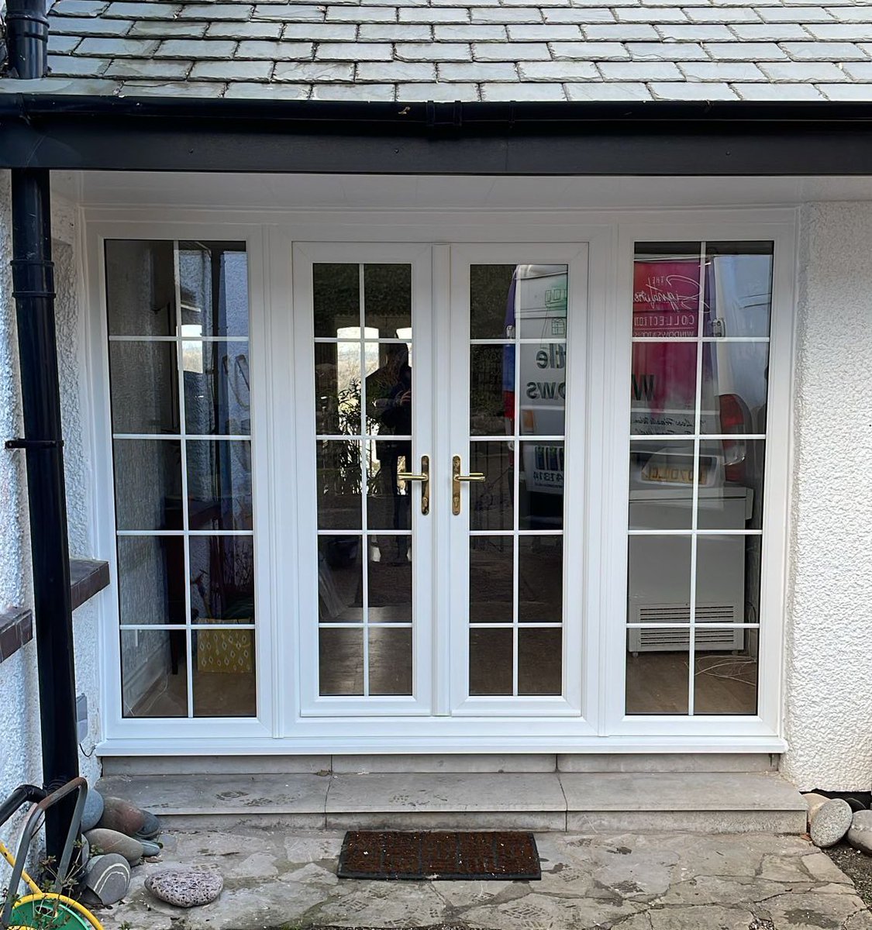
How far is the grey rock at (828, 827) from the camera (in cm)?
402.7
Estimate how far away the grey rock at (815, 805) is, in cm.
424.6
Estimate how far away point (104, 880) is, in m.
3.52
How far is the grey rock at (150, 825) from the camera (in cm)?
397.1
